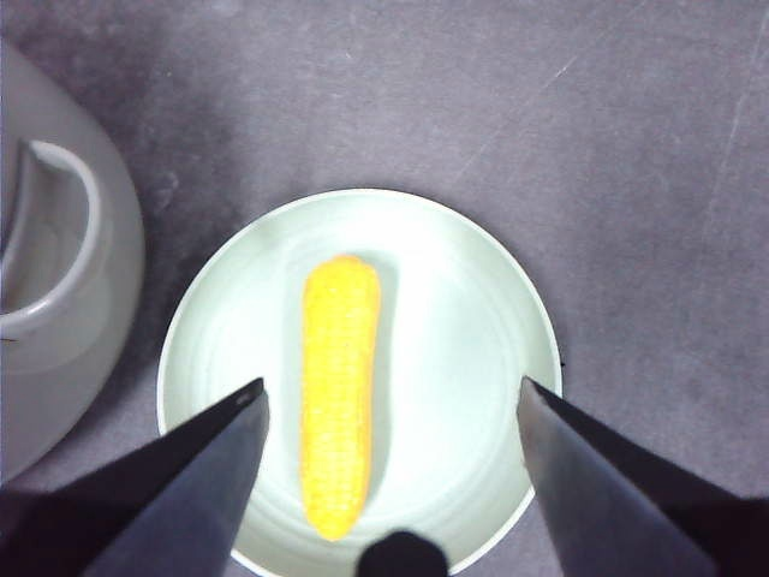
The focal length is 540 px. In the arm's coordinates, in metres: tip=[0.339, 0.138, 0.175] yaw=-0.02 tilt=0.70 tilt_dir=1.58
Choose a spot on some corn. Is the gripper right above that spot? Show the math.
Corn: pixel (338, 391)
Where the gripper would land: (397, 433)
Gap right in the picture ≈ -0.028 m
Gap up in the picture ≈ 0.017 m
Picture right, in the arm's axes = (cos(yaw), sin(yaw)) = (cos(-0.02), sin(-0.02)) = (1.000, -0.020)
Picture up, in the arm's axes = (-sin(yaw), cos(yaw)) = (0.020, 1.000)
Move = gap right × picture right + gap up × picture up = -0.028 × (1.000, -0.020) + 0.017 × (0.020, 1.000) = (-0.028, 0.018) m
New position = tip + move = (0.339, 0.138) + (-0.028, 0.018) = (0.311, 0.156) m
Distance to move = √((-0.028)² + 0.018²) = 0.033 m
Lined up (within 0.02 m)? 0.033 ≥ 0.02, so no
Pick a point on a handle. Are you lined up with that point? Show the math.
Handle: pixel (48, 241)
Where the gripper would land: (397, 433)
Gap right in the picture ≈ -0.129 m
Gap up in the picture ≈ 0.060 m
Picture right, in the arm's axes = (cos(yaw), sin(yaw)) = (cos(-0.02), sin(-0.02)) = (1.000, -0.020)
Picture up, in the arm's axes = (-sin(yaw), cos(yaw)) = (0.020, 1.000)
Move = gap right × picture right + gap up × picture up = -0.129 × (1.000, -0.020) + 0.060 × (0.020, 1.000) = (-0.128, 0.063) m
New position = tip + move = (0.339, 0.138) + (-0.128, 0.063) = (0.211, 0.201) m
Distance to move = √((-0.128)² + 0.063²) = 0.143 m
Lined up (within 0.02 m)? 0.143 ≥ 0.02, so no
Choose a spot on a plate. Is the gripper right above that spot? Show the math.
Plate: pixel (481, 313)
Where the gripper would land: (397, 433)
Gap right in the picture ≈ 0.045 m
Gap up in the picture ≈ 0.064 m
Picture right, in the arm's axes = (cos(yaw), sin(yaw)) = (cos(-0.02), sin(-0.02)) = (1.000, -0.020)
Picture up, in the arm's axes = (-sin(yaw), cos(yaw)) = (0.020, 1.000)
Move = gap right × picture right + gap up × picture up = 0.045 × (1.000, -0.020) + 0.064 × (0.020, 1.000) = (0.046, 0.063) m
New position = tip + move = (0.339, 0.138) + (0.046, 0.063) = (0.385, 0.201) m
Distance to move = √(0.046² + 0.063²) = 0.078 m
Lined up (within 0.02 m)? 0.078 ≥ 0.02, so no
